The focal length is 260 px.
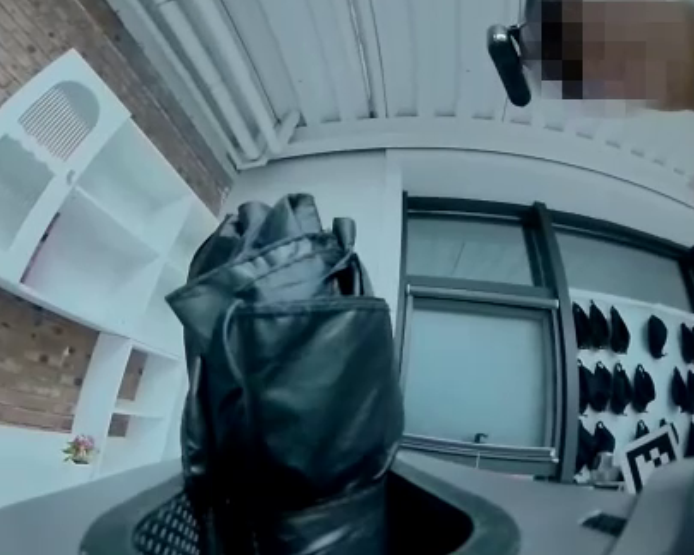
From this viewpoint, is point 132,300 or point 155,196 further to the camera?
point 155,196

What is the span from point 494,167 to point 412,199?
0.580m

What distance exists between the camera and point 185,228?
118.1 cm

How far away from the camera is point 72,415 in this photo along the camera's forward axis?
23.49 inches

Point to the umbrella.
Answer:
(293, 396)

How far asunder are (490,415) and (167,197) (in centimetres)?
186.3

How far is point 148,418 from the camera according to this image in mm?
790

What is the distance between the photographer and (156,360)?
0.929 meters

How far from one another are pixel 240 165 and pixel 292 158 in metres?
0.403

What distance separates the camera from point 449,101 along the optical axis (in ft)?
5.011

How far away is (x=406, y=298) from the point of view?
1.431 m

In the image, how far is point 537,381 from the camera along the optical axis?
118.8 centimetres

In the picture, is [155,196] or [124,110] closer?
[124,110]

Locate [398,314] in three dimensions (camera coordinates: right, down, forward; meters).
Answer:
(0.271, 0.188, 1.350)

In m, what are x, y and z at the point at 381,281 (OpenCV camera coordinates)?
(0.157, 0.018, 1.197)

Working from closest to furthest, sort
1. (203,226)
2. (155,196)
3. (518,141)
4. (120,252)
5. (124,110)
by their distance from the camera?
(124,110) → (120,252) → (155,196) → (203,226) → (518,141)

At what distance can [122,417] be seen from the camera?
0.783 m

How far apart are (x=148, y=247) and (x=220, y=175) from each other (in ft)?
3.615
